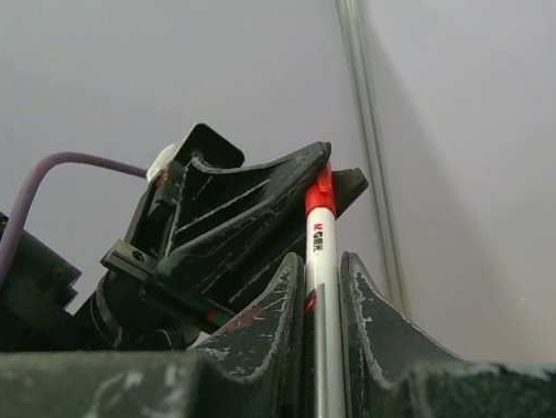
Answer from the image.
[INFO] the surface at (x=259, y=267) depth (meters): 0.204
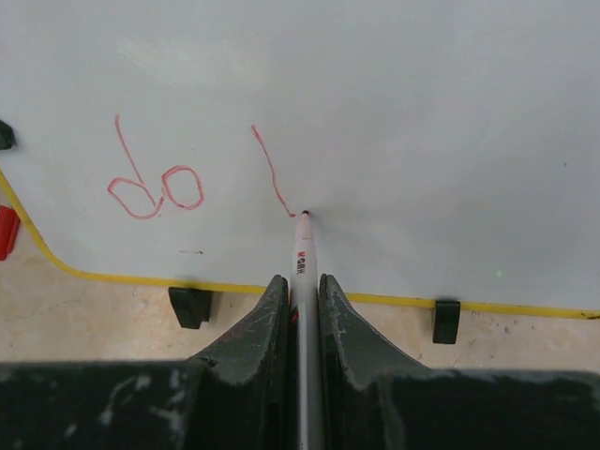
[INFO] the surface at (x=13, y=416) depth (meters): 0.031
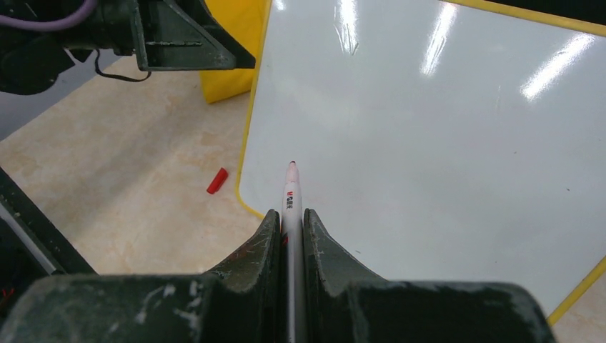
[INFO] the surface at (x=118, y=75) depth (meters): 0.583
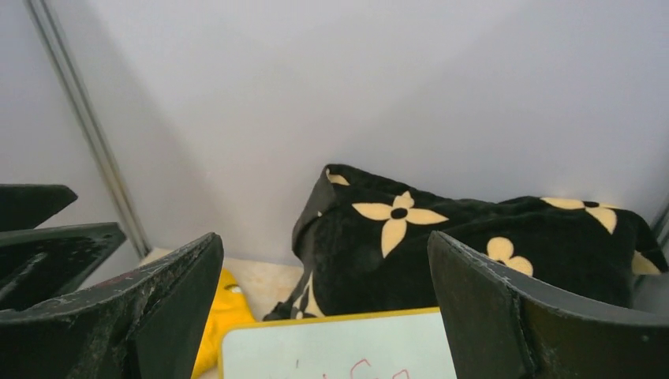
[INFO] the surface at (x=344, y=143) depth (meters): 0.710
